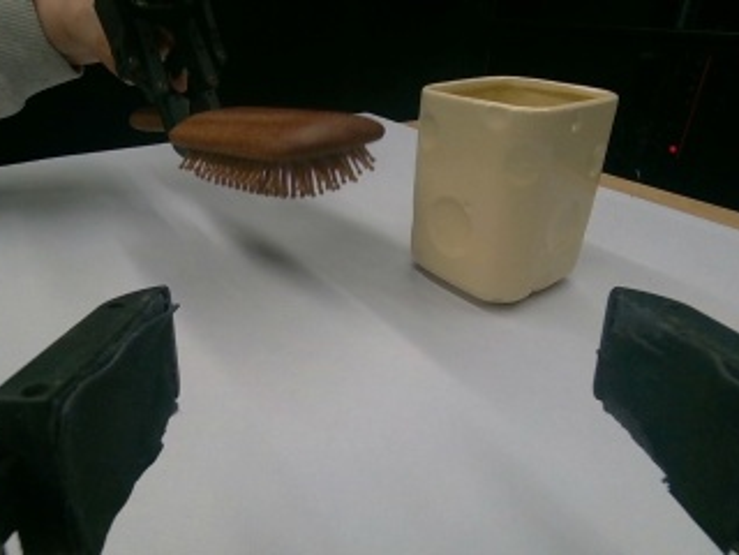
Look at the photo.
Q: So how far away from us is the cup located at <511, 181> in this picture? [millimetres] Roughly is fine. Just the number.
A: 242
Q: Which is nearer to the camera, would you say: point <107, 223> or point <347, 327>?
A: point <347, 327>
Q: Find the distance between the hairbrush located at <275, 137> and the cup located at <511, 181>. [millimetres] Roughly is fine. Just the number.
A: 118
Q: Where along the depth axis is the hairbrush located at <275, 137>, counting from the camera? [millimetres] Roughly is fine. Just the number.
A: 254
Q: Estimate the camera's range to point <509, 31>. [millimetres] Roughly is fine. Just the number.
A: 1324
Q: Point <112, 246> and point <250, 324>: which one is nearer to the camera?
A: point <250, 324>
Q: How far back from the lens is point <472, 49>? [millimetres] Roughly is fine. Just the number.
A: 1467
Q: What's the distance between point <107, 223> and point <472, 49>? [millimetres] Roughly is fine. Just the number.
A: 1352
